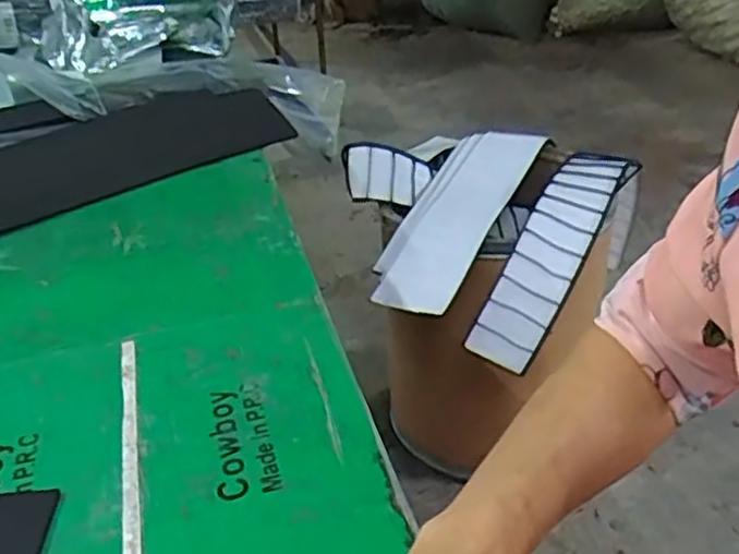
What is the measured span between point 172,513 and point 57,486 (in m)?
0.079

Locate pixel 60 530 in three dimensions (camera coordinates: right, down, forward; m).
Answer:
(-0.180, 0.147, 0.432)

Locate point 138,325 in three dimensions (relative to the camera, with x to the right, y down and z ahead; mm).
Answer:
(-188, 40, 605)

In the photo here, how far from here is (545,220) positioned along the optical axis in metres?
1.050

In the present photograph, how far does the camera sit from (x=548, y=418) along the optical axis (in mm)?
370

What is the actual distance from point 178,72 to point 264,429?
2.216 ft

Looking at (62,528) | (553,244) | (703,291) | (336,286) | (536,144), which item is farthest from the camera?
(336,286)

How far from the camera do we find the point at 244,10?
1383 mm

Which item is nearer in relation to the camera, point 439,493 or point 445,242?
point 445,242

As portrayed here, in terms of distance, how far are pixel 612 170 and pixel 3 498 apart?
93.8 centimetres

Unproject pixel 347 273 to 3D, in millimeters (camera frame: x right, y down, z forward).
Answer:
(-59, -10, 1945)

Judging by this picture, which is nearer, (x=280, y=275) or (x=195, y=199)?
(x=280, y=275)

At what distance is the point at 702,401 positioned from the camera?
0.396 metres

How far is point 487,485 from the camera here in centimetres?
34.7

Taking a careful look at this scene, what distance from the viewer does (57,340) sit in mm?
591

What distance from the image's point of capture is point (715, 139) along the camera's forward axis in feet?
8.228

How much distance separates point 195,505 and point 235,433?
0.060 metres

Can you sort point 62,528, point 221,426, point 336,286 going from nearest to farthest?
point 62,528, point 221,426, point 336,286

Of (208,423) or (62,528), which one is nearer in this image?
(62,528)

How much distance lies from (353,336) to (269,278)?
1.022 metres

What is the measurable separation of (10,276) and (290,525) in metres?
0.400

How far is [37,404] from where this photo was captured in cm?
52.8

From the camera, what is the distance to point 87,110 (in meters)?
0.934
